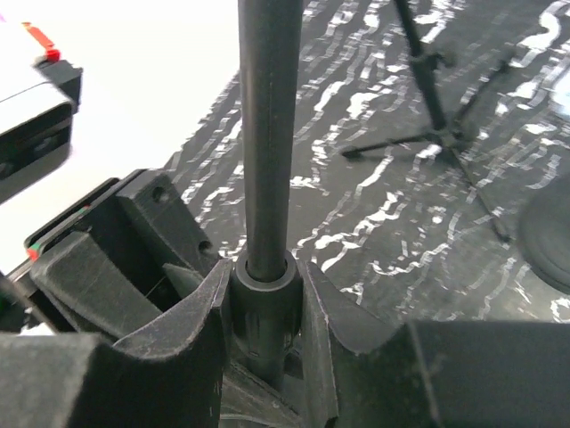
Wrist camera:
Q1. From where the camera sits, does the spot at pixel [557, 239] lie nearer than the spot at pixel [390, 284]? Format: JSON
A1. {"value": true}

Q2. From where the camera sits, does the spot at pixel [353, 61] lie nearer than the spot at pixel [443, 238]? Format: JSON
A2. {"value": false}

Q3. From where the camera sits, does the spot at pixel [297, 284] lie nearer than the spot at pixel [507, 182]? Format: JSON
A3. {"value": true}

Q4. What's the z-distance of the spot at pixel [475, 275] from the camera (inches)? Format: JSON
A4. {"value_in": 14.7}

